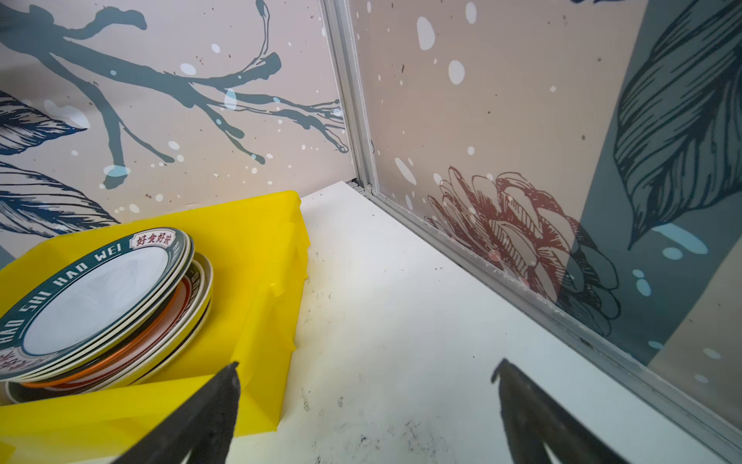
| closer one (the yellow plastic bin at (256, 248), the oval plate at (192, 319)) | oval plate |
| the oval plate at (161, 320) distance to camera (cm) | 27 |
